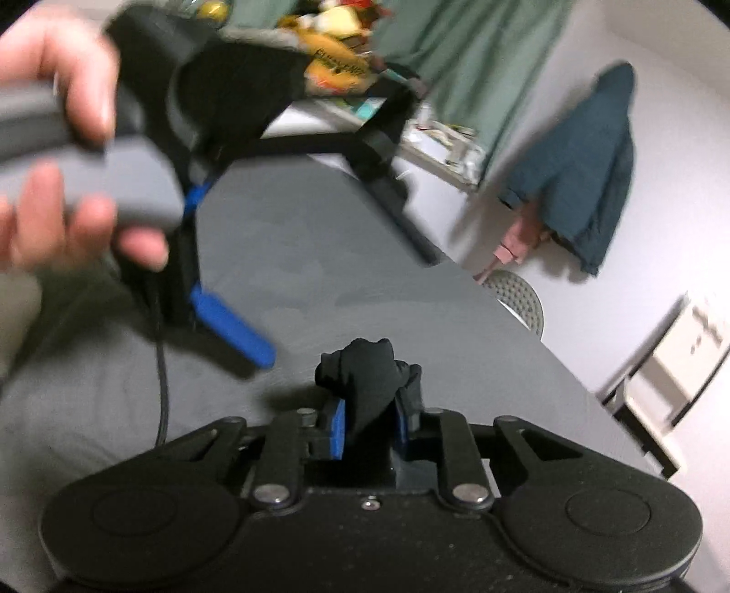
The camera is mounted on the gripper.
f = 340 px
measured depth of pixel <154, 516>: 43 millimetres.
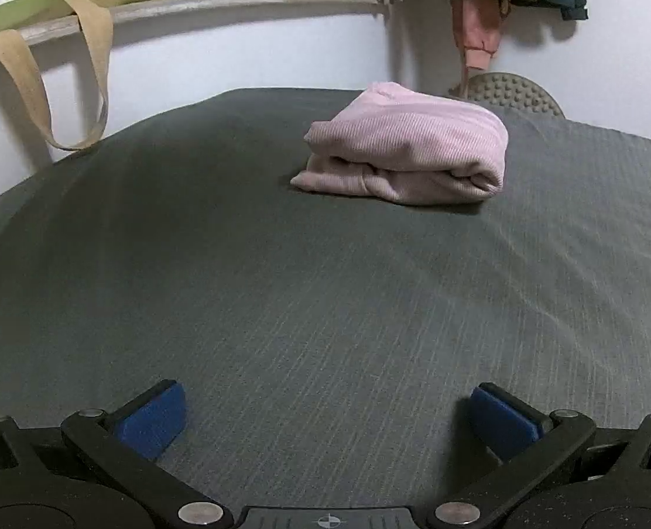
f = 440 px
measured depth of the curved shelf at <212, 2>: 528 millimetres.
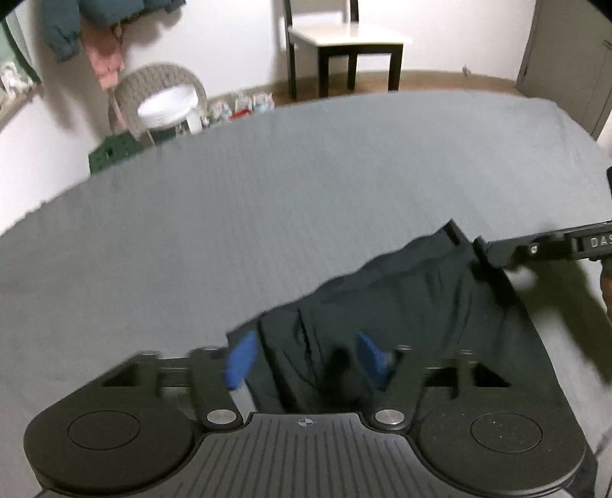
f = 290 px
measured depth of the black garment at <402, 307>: 188 millimetres.
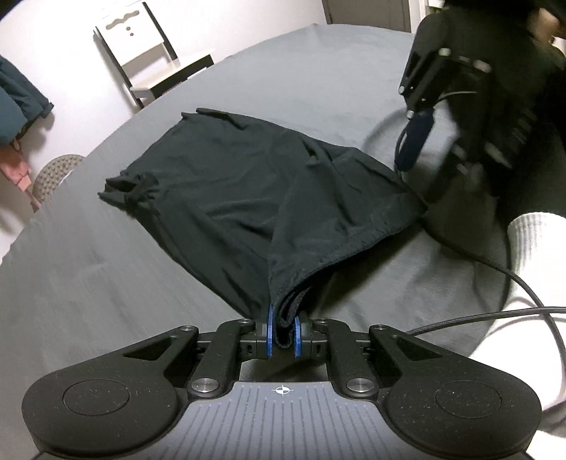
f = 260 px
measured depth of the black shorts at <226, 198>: 251 millimetres.
